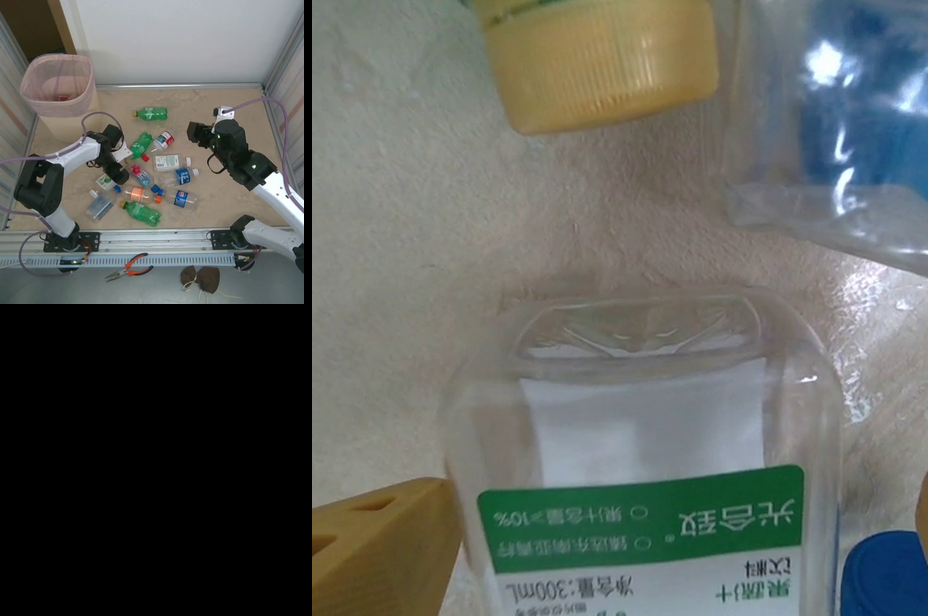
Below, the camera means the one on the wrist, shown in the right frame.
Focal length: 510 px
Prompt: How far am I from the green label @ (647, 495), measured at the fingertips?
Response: 1.6 cm.

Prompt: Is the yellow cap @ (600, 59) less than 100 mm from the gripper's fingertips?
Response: Yes.

